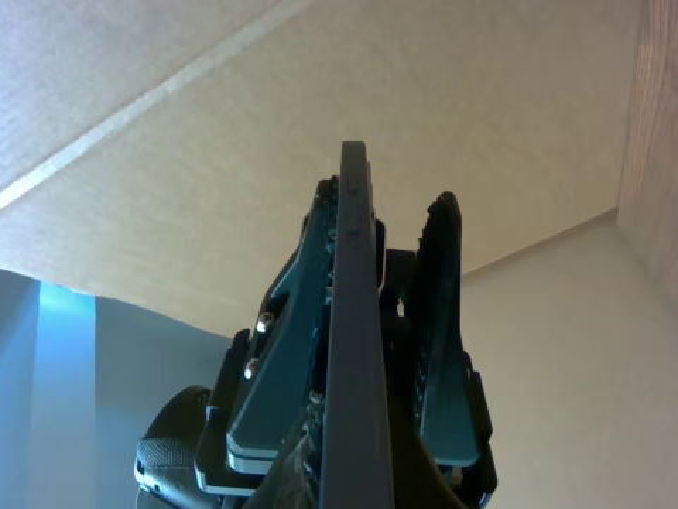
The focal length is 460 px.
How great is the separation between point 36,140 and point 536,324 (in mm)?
835

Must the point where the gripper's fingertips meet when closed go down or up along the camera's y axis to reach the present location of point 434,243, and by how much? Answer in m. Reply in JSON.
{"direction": "up", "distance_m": 0.037}

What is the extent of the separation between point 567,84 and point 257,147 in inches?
14.43

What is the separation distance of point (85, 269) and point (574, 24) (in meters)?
0.628

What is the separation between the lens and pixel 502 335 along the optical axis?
90.1 centimetres

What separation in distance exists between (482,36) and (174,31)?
0.282 meters

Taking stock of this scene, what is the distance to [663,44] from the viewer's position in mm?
444

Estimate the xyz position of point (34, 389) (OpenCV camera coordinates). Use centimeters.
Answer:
(-145.4, 64.7, 228.3)

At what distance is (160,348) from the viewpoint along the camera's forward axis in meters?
2.864

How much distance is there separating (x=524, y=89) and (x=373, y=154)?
0.623ft

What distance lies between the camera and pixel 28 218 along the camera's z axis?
1.625 ft

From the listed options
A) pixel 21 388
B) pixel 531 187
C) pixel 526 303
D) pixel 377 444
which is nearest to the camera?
pixel 377 444

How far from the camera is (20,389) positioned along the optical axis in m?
2.332

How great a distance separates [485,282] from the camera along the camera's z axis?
0.961 meters

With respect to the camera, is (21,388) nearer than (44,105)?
No

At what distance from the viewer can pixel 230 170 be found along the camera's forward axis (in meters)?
0.511

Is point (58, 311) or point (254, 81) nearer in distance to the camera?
point (254, 81)

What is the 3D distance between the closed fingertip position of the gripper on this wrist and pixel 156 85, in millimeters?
395

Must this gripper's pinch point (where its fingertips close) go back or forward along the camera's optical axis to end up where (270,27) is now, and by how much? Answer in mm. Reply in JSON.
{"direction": "forward", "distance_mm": 291}

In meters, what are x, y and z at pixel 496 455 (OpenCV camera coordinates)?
(0.293, 0.373, 0.829)

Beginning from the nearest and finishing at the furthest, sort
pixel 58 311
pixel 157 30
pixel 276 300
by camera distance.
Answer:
1. pixel 276 300
2. pixel 157 30
3. pixel 58 311

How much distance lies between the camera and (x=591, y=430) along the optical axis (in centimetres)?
77.1

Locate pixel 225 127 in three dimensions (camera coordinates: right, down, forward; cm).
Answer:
(-11.2, -12.5, 46.1)

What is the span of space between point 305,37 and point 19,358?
2.690m

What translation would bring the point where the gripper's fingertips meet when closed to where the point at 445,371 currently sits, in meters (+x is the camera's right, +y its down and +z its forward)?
(0.025, -0.001, 0.036)

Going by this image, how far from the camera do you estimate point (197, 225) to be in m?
0.577

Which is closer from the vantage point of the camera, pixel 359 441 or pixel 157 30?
pixel 359 441
